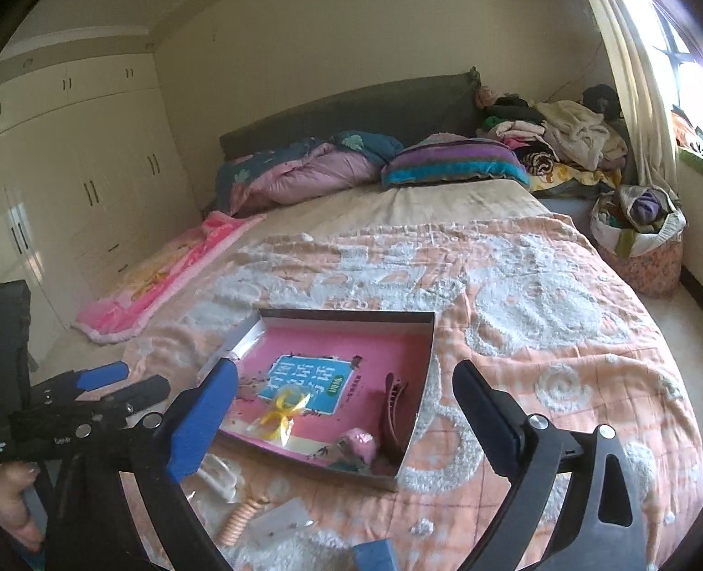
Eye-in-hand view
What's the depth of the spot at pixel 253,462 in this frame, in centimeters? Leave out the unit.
25.1
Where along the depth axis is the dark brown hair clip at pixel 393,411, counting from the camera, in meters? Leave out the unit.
0.256
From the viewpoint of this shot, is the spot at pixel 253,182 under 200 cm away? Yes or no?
yes
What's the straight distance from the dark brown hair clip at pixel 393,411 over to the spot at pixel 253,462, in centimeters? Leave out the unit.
16.6
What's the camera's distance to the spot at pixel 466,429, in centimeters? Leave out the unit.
23.2
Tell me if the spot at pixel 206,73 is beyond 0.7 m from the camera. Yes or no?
yes
